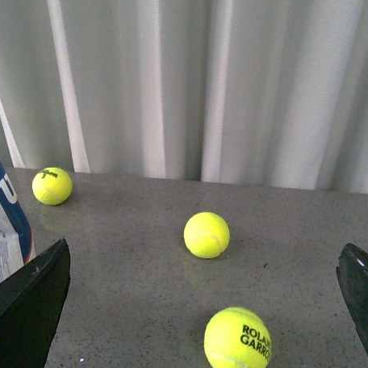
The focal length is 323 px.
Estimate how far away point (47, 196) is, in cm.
56.8
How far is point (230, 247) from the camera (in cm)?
50.2
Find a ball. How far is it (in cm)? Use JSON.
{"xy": [236, 337], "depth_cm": 30.3}
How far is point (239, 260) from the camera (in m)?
0.478
